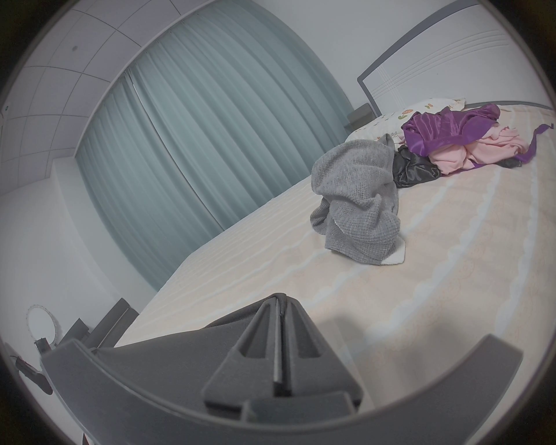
What's the z-distance of the spot at pixel column 266, row 239 from the camera? Use centimeters.
44.0 cm.
What's the z-distance of the spot at pixel column 404, row 171 from the camera? Use centimeters.
22.9 cm.
What's the z-distance of the spot at pixel column 151, row 257 from the camera? Use centimeters.
160.5 cm.
